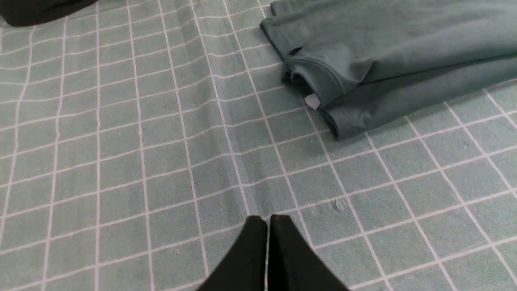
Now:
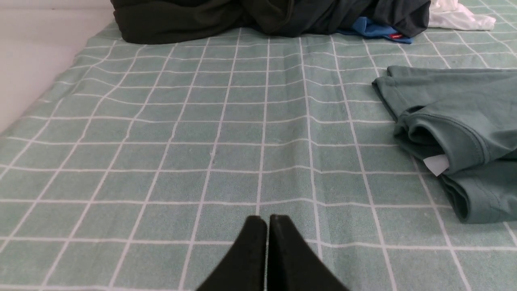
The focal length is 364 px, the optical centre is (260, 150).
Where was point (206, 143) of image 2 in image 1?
[131, 123]
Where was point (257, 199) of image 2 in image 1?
[188, 163]
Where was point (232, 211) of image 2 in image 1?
[171, 179]
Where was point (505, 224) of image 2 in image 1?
[365, 133]
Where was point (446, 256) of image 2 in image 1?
[328, 169]
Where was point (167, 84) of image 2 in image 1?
[73, 69]
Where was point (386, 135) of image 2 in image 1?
[277, 78]
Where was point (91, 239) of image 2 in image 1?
[66, 233]
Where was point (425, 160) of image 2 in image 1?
[305, 98]
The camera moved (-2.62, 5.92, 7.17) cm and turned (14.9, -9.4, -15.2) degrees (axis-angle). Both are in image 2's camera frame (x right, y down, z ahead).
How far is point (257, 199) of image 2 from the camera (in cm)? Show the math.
Match in image 1: (188, 163)
Lens distortion: small
Without the rotation = (188, 163) rotated by (-14.9, 9.4, 15.2) degrees = (233, 247)
Shift in y = 247 - 199 = 48 px
Pixels from centre = 247 - 150 = 97 px
Depth = (focal length · move down - pixels from centre · move ahead) / shift = (364 · 5.92 - 97 · 7.17) / 48 = (2154.88 - 695.49) / 48 = 1459.39 / 48 = 30.4 cm
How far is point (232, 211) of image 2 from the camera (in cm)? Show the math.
Match in image 1: (171, 179)
Lens distortion: small
Without the rotation = (171, 179) rotated by (-14.9, 9.4, 15.2) degrees = (212, 258)
Shift in y = 258 - 211 = 47 px
Pixels from centre = 258 - 150 = 108 px
Depth = (focal length · move down - pixels from centre · move ahead) / shift = (364 · 5.92 - 108 · 7.17) / 47 = (2154.88 - 774.36) / 47 = 1380.52 / 47 = 29.4 cm
